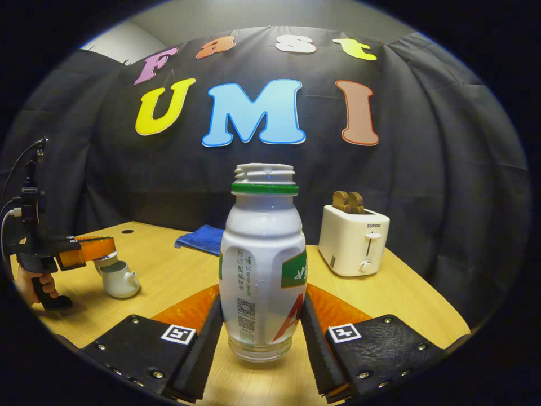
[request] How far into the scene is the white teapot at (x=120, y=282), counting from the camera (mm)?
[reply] Estimated at 198 millimetres.
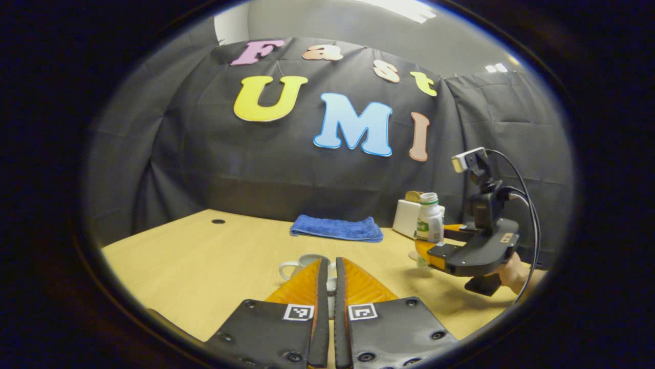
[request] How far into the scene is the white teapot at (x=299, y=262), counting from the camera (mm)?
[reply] Estimated at 259 millimetres.
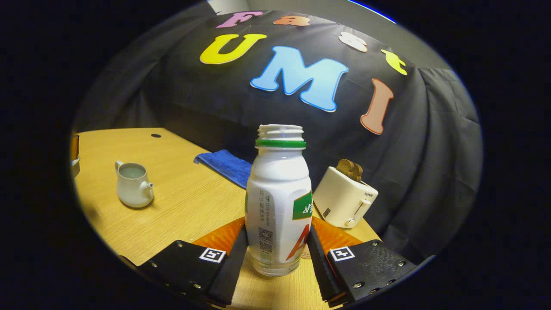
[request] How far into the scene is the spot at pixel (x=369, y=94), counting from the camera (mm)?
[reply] Estimated at 457 millimetres.
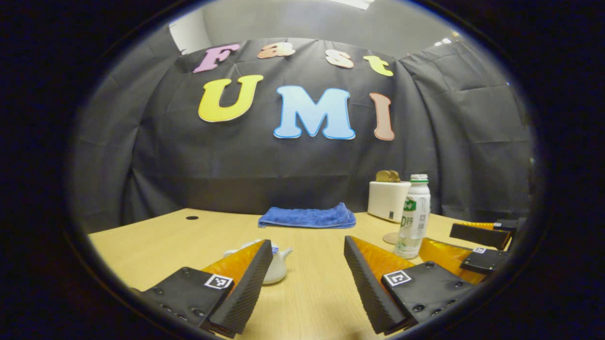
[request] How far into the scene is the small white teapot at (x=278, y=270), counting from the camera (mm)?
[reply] Estimated at 205 millimetres.
